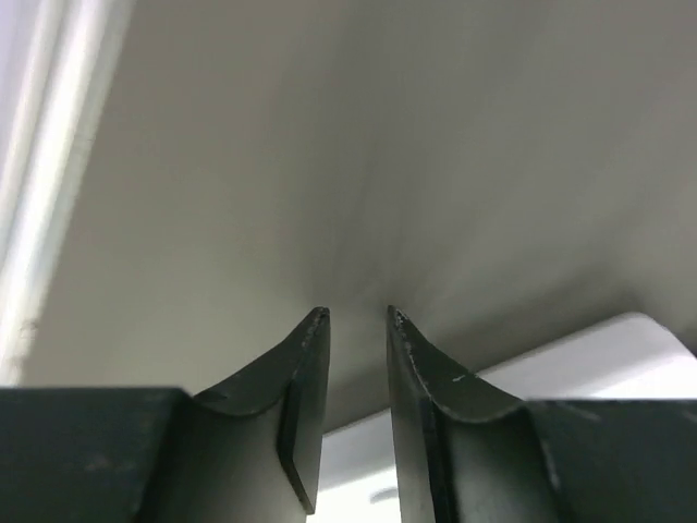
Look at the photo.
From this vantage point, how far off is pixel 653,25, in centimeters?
About 10.8 cm.
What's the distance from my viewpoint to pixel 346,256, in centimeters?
About 14.1 cm.
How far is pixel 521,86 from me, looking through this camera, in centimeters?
About 11.7 cm.
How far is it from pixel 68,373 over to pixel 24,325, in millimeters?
About 26 mm.
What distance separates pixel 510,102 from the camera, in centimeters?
About 11.9 cm.
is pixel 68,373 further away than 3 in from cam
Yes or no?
Yes.
